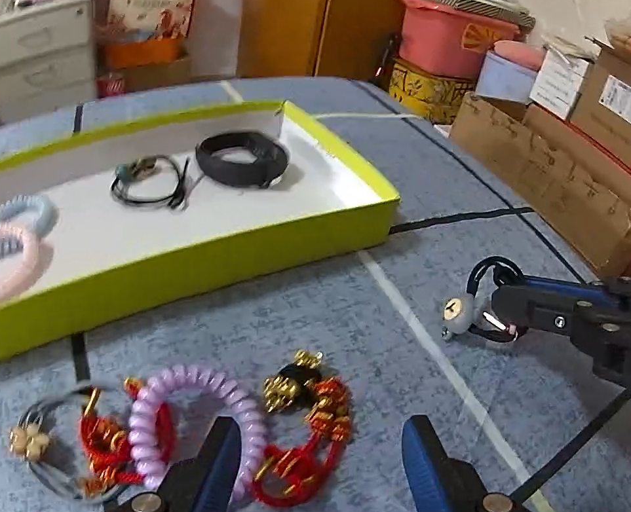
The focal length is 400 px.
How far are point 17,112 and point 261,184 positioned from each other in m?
1.28

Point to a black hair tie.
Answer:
[148, 182]

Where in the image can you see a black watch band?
(244, 159)

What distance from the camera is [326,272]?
212mm

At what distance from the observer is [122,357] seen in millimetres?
154

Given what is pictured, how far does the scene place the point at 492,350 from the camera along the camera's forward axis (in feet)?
0.62

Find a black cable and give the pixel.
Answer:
(457, 217)

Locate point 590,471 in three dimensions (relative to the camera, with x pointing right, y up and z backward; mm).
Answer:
(133, -97, -139)

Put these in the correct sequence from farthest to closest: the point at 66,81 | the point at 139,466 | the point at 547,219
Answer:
the point at 66,81
the point at 547,219
the point at 139,466

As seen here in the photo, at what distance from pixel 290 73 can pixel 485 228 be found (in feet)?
3.61

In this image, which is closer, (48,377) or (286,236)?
(48,377)

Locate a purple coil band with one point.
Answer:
(194, 428)

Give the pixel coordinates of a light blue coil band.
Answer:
(20, 206)

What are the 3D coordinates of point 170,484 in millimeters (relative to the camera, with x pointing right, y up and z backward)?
(-33, -50, -75)

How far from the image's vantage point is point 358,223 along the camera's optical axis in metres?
0.21

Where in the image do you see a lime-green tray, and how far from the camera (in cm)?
(143,290), 16.4 cm

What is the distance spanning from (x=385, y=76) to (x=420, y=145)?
34.52 inches

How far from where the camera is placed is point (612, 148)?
0.68 meters

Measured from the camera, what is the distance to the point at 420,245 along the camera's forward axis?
9.52 inches

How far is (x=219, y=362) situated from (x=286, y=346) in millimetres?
30

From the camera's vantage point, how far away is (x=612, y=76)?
2.057 feet

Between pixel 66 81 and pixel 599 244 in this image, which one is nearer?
pixel 599 244

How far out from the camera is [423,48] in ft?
3.19
